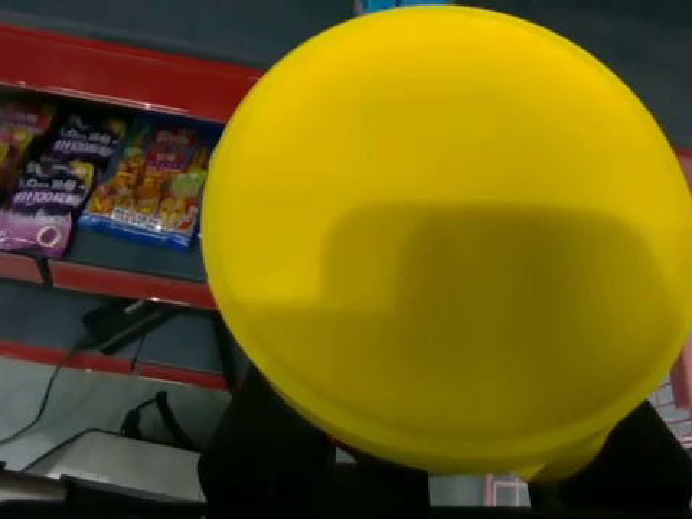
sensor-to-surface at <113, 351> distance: 1057 millimeters.
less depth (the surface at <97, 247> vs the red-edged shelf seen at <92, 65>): The red-edged shelf seen at <92, 65>.
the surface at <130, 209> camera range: 724 millimeters.
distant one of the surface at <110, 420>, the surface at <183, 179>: The surface at <110, 420>.
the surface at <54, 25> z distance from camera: 338 millimeters.
